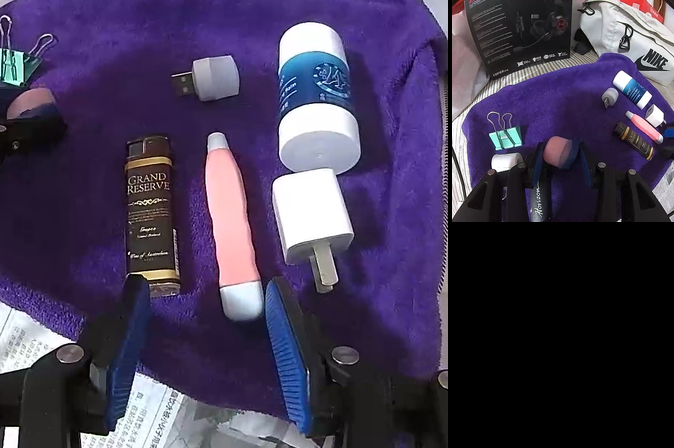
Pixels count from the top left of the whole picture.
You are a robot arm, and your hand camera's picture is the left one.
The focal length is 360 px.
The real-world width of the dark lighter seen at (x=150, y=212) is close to 0.02 m.
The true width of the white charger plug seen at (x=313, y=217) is 0.03 m.
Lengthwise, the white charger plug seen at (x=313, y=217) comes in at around 0.05 m.
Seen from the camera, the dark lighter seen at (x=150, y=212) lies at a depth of 0.16 m.
